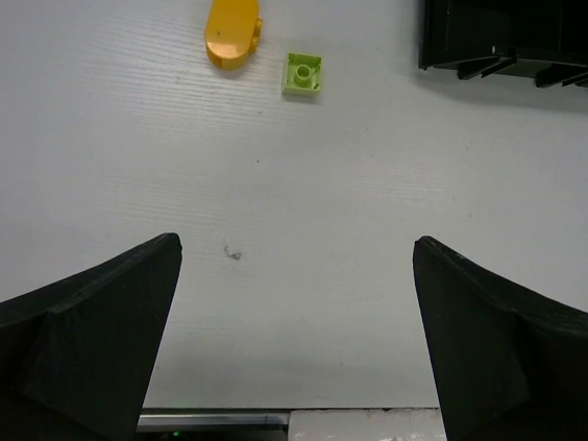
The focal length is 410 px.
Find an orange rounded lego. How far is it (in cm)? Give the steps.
Pixel: (235, 23)
Opposite edges: (208, 22), (260, 33)
Apparent size = sqrt((260 - 208)^2 + (33 - 22)^2) = 53 px
Actual size: about 4.3 cm
Distance from the camera = focal length * actual size / apparent size = 410 * 4.3 / 53 = 33.3 cm
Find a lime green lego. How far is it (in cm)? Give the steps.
Pixel: (302, 71)
Opposite edges: (301, 94), (303, 54)
Apparent size = sqrt((303 - 301)^2 + (94 - 54)^2) = 40 px
Actual size: about 3.6 cm
Distance from the camera = focal length * actual size / apparent size = 410 * 3.6 / 40 = 36.9 cm
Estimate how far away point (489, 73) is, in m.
0.372
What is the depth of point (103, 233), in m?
0.344
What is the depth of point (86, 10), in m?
0.339
